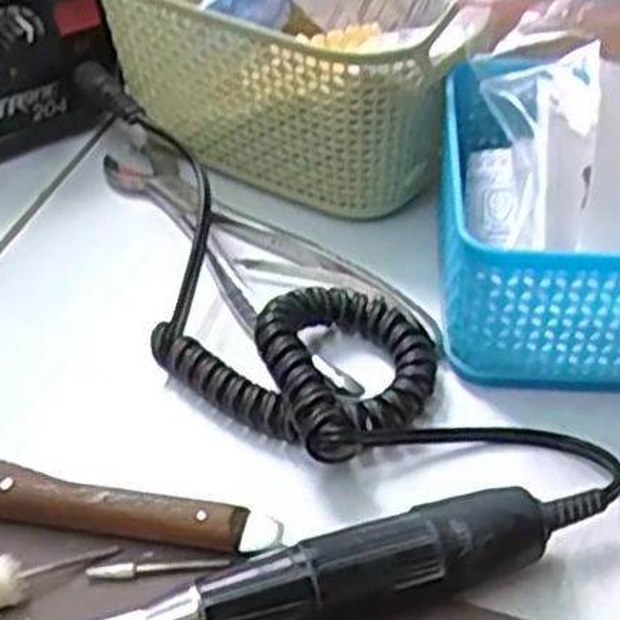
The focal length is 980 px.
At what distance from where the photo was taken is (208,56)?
0.416m

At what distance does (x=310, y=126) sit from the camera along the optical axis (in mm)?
409

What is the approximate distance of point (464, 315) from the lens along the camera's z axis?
0.347 m

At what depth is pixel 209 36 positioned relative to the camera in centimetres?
40.8

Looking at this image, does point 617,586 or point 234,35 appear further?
point 234,35

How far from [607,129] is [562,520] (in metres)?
0.145

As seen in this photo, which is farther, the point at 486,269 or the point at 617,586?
the point at 486,269

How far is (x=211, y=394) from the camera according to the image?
13.83 inches

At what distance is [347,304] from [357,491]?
0.081 meters

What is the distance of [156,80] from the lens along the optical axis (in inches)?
17.45

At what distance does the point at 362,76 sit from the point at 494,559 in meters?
0.193

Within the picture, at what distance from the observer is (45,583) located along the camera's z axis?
0.975 ft

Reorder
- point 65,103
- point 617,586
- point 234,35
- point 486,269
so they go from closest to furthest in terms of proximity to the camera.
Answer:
point 617,586 → point 486,269 → point 234,35 → point 65,103

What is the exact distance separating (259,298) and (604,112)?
151mm

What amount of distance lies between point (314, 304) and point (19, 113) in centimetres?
18.8

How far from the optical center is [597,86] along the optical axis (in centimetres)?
35.7

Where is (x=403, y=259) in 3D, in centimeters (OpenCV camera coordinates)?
(4.4, -2.3, 45.7)

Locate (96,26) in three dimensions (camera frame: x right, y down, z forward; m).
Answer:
(-0.094, -0.125, 0.459)

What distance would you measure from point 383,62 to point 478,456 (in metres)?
0.153

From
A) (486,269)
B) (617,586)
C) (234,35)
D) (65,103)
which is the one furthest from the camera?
(65,103)

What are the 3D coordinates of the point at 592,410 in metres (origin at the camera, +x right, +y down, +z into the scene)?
(0.102, 0.036, 0.348)

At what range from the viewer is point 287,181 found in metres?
0.436
